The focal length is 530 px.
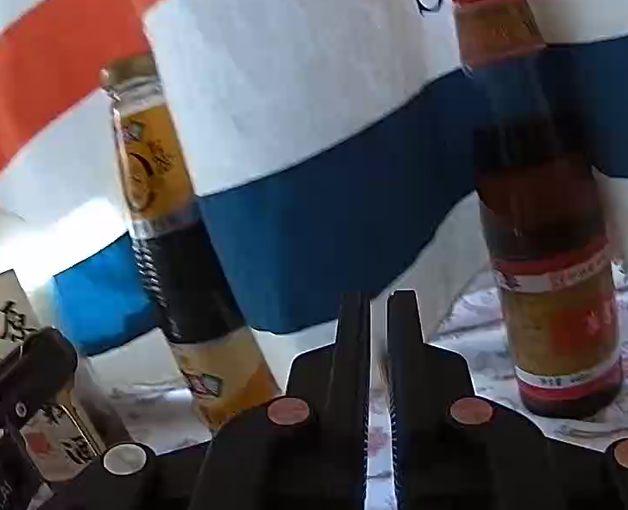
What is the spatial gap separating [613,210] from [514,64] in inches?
3.34

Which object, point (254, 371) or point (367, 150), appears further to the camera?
point (254, 371)

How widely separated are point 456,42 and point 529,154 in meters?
0.069

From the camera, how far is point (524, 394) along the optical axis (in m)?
0.275

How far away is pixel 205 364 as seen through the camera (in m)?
0.269

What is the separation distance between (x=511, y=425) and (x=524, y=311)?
18.6cm

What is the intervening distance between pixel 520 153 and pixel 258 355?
0.544ft

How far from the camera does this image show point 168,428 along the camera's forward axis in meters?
0.376

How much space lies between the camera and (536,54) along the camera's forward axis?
210mm

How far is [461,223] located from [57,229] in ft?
0.780

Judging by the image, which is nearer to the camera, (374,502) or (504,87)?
(504,87)

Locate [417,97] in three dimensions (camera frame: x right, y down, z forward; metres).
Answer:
(0.047, -0.072, 0.233)

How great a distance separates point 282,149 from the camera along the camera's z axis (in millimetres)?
193

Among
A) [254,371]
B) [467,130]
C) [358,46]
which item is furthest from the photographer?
[254,371]

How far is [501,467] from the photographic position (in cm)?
6.8

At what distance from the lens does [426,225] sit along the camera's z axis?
0.238 metres

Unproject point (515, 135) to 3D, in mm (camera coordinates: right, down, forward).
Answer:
(92, -53, 226)

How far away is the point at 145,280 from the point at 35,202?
0.097 meters

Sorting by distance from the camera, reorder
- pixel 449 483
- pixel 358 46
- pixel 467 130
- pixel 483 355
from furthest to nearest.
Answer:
pixel 483 355
pixel 467 130
pixel 358 46
pixel 449 483

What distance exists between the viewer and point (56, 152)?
281 millimetres

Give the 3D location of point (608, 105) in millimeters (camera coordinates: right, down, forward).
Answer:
(127, -62, 197)

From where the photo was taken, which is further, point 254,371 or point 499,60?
point 254,371

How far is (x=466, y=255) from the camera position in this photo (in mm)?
268
